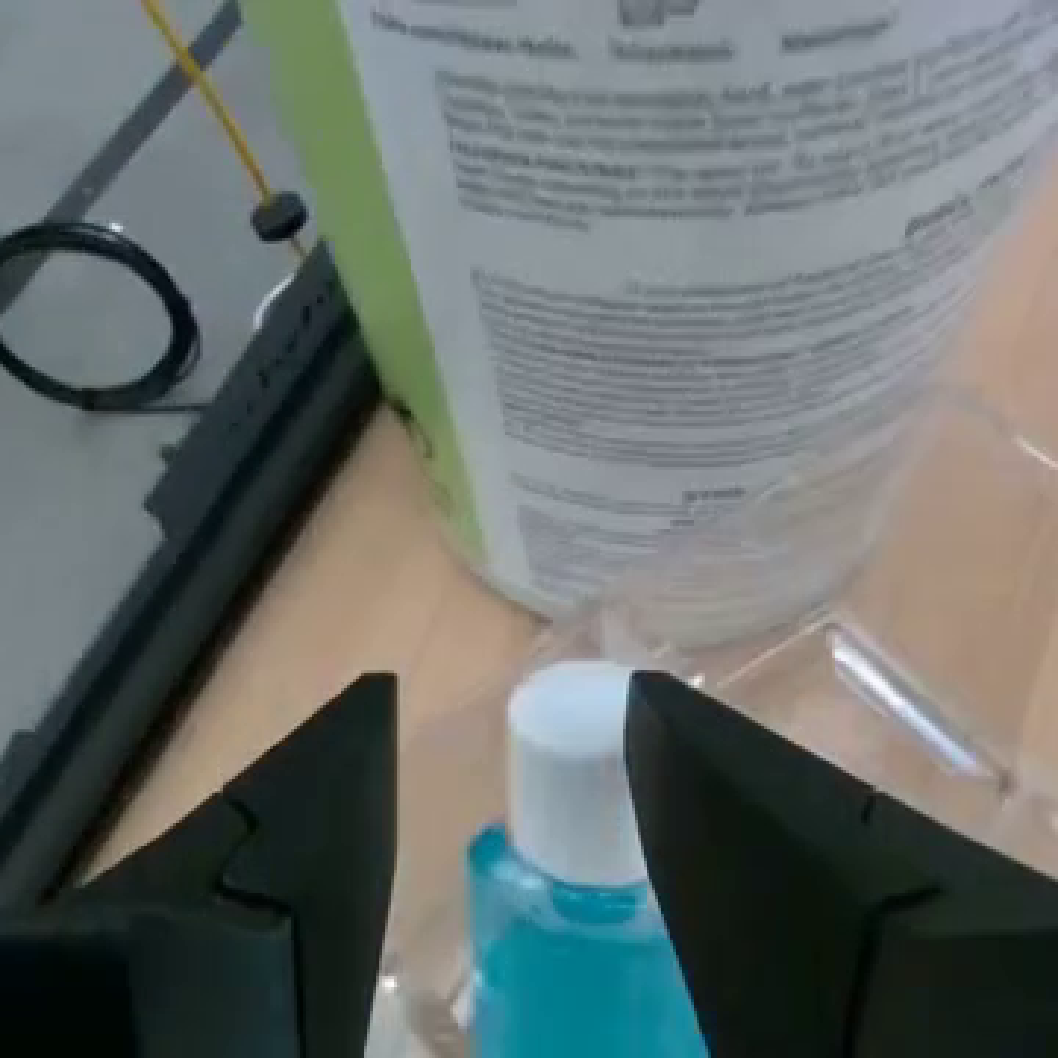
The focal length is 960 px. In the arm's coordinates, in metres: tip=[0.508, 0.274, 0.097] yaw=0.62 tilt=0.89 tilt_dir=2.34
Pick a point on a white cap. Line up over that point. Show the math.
White cap: pixel (571, 797)
Spot straight below the gripper: (516, 734)
Error right in the picture ≈ 0.006 m
Error up in the picture ≈ -0.008 m
Picture right, in the arm's axes = (cos(yaw), sin(yaw)) = (cos(0.62), sin(0.62)) = (0.814, 0.581)
Picture up, in the arm's axes = (-sin(yaw), cos(yaw)) = (-0.581, 0.814)
Move = error right × picture right + error up × picture up = 0.006 × (0.814, 0.581) + (-0.008) × (-0.581, 0.814) = (0.010, -0.003) m
Goal = tip + move = (0.508, 0.274) + (0.010, -0.003) = (0.518, 0.271) m
Distance to move = √(0.010² + (-0.003)²) = 0.010 m
Lined up before moving (within 0.02 m)? 0.010 < 0.02, so yes
